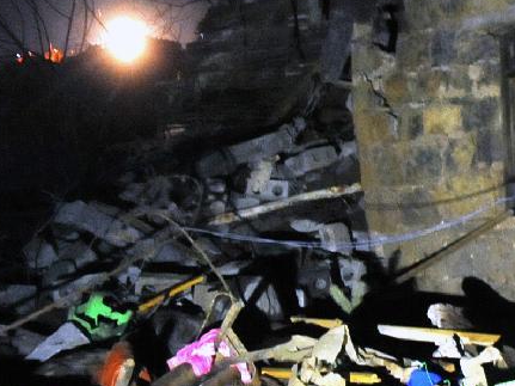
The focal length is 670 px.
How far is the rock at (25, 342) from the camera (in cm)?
692.6
